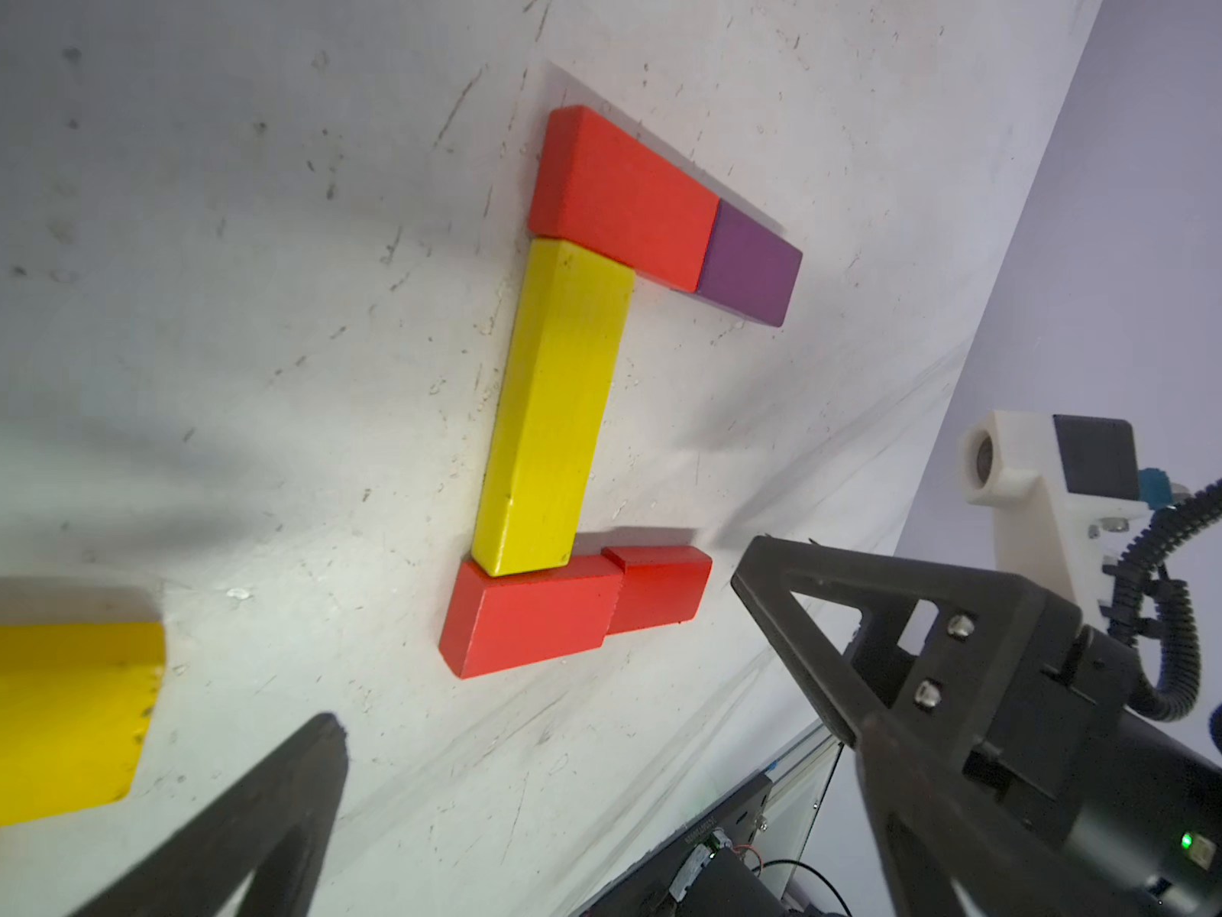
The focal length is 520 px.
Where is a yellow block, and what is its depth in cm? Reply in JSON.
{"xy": [576, 284], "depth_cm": 13.7}
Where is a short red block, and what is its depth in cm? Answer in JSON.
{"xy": [667, 575], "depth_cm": 21.2}
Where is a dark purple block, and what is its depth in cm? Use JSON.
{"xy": [749, 272], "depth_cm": 18.6}
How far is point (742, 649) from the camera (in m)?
0.326
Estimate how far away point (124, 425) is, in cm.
9.7
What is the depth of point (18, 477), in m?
0.089
